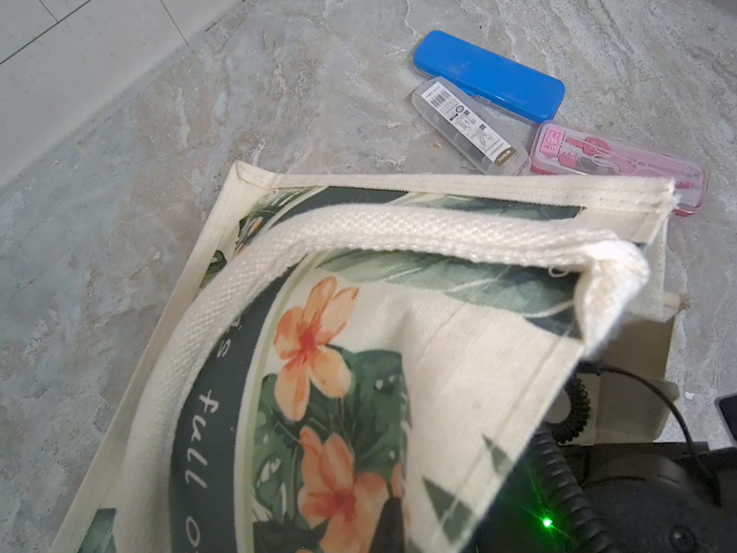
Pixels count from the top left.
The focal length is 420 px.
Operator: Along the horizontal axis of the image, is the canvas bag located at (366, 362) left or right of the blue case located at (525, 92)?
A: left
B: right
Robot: A
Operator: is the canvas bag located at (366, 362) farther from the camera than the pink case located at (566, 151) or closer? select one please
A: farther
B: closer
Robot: B
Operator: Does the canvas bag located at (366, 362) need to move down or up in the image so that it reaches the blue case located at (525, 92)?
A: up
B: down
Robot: A
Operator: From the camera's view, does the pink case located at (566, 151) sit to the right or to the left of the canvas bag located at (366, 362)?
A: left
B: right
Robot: B
